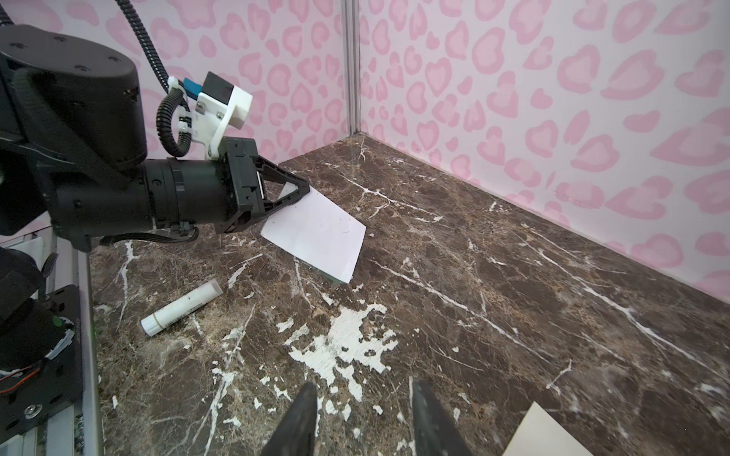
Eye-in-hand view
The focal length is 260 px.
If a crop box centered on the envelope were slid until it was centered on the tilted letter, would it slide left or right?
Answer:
Left.
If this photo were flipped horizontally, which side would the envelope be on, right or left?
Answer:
Left.
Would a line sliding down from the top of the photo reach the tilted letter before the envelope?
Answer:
Yes.
